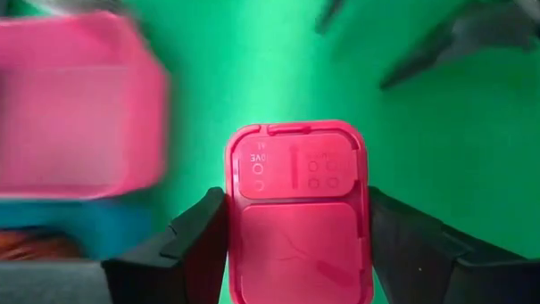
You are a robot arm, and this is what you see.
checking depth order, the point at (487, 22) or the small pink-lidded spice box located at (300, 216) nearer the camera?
The small pink-lidded spice box located at (300, 216)
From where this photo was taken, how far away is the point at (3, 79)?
26.9 centimetres
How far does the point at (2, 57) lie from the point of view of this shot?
24.7 centimetres
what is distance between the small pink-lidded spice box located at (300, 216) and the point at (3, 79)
33.0 centimetres
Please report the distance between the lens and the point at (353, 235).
8.9 centimetres
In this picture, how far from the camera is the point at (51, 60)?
25.2 centimetres
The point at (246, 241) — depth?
9.1 centimetres
